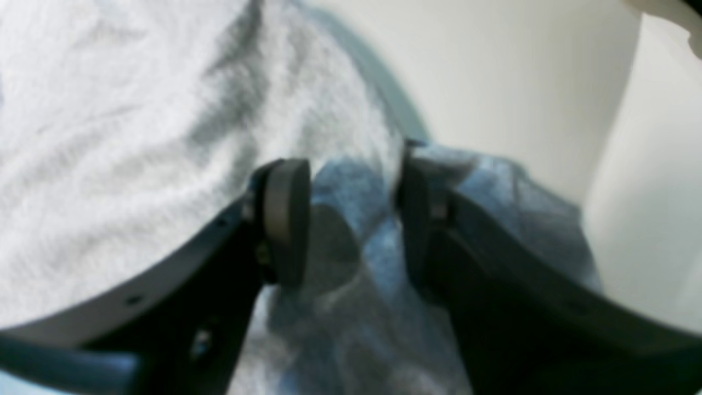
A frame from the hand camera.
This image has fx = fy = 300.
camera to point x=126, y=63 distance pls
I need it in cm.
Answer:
13.1
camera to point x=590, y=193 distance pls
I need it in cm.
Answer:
11.8
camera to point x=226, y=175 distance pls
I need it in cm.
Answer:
11.7
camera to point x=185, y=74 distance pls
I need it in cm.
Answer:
12.5
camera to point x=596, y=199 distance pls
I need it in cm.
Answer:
11.7
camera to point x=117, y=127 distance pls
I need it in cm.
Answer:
12.4
